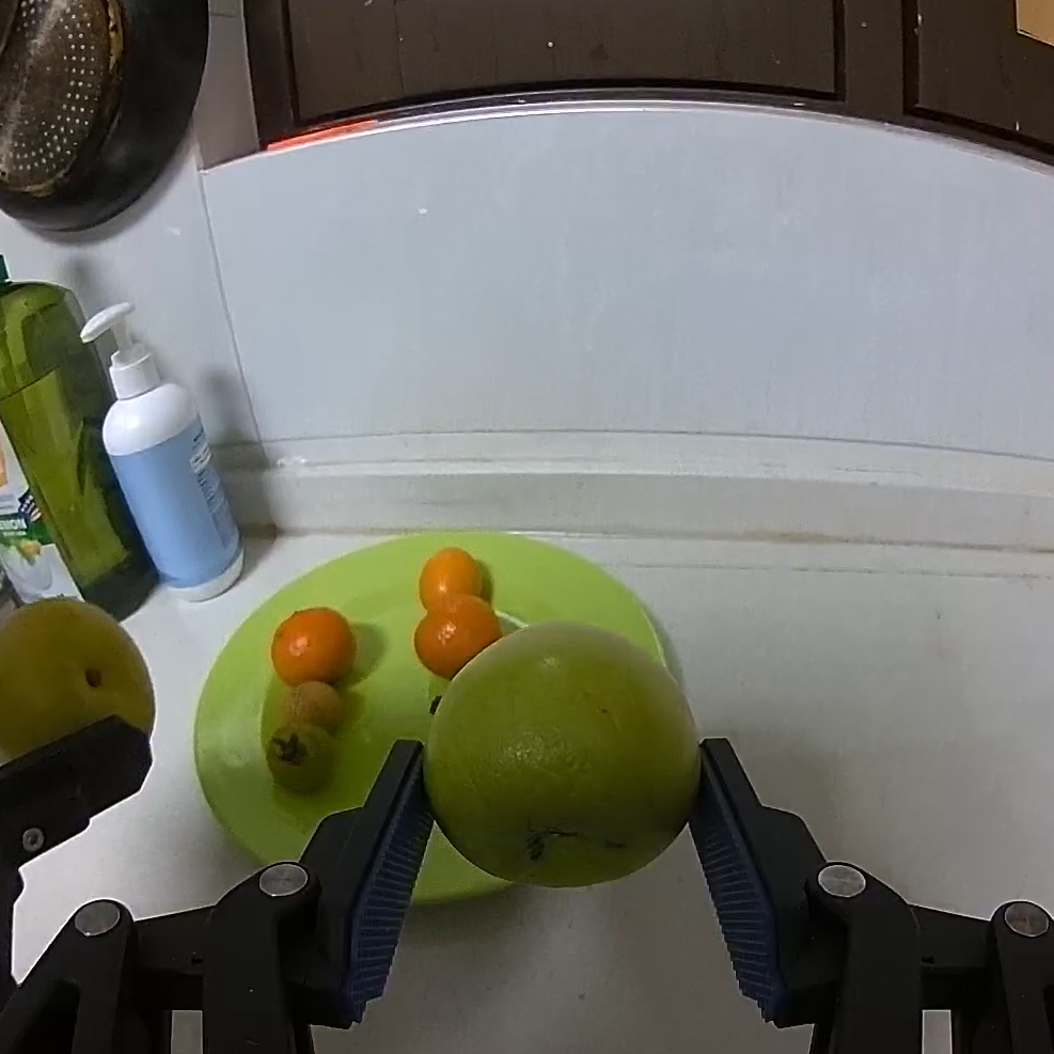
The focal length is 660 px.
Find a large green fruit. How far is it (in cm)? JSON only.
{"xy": [563, 751], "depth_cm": 9.8}
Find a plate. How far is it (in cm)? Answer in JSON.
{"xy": [232, 708], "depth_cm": 28.2}
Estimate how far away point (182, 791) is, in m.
0.261
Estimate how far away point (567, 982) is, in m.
0.197
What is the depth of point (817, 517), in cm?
37.7
